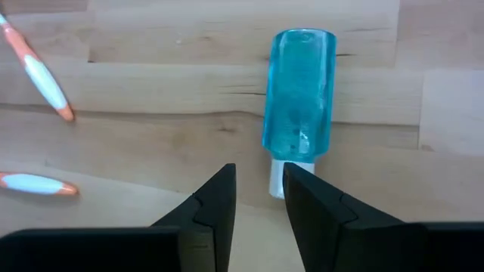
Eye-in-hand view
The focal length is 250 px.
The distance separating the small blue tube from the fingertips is 1.6 inches.
